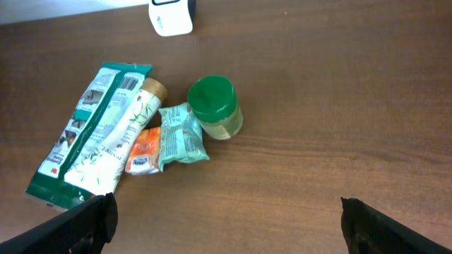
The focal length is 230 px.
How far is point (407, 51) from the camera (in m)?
0.380
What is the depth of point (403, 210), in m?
0.276
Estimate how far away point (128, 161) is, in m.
0.368
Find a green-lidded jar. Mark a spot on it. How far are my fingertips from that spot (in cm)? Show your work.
Where the fingertips would meet: at (223, 210), depth ~ 9.5 cm
Green-lidded jar: at (212, 96), depth ~ 31.5 cm
Ahead = object depth - fingertip depth = 31.5 - 9.5 = 22.0 cm
Right of the fingertips ~ -1.5 cm
Down from the fingertips ~ -7.6 cm
Total distance = sqrt(ahead**2 + right**2 + down**2) = sqrt(22.0**2 + (-1.5)**2 + (-7.6)**2) = 23.3 cm
